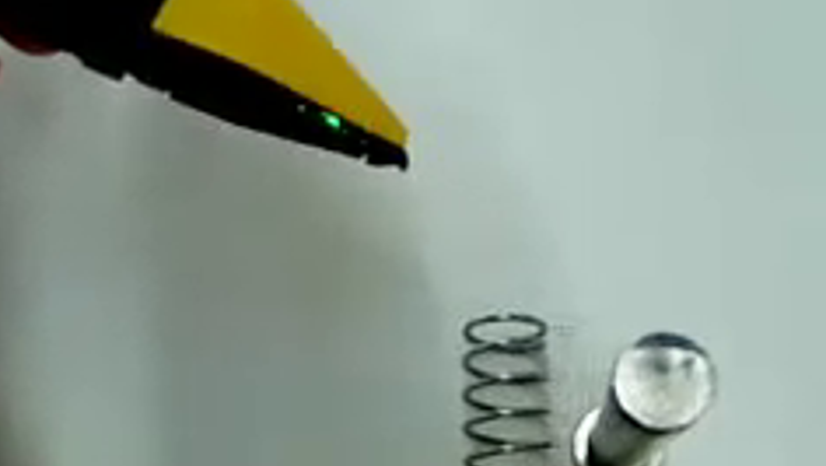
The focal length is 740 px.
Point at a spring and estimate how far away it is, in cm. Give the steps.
Pixel: (512, 439)
Opposite edges: (468, 458), (552, 456)
Apparent span = √((552 − 468)² + (458 − 456)²) = 84 px
Actual span ≈ 1.5 cm
Distance = focal length × actual span / apparent span = 740 × 1.5 / 84 = 13.2 cm
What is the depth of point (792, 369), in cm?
13.4
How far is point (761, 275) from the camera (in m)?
0.143
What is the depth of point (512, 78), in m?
0.169
